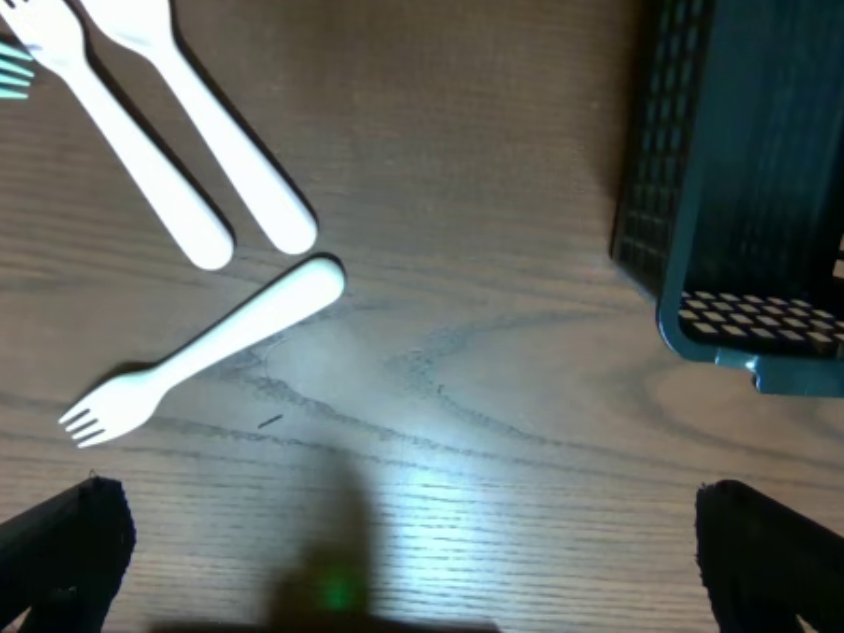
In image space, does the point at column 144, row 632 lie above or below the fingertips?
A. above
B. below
B
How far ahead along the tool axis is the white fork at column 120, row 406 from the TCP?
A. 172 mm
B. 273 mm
A
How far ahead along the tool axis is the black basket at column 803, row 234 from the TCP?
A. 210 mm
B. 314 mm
A
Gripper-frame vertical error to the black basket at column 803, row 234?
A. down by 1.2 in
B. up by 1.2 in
A
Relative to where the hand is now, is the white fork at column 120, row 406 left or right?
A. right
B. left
B
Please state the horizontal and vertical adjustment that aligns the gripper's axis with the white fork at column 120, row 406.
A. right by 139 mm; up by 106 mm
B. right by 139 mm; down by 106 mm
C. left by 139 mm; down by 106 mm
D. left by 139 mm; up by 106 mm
C
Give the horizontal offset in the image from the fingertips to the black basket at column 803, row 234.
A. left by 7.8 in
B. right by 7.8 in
B
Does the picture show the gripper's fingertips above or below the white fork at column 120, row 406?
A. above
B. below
B
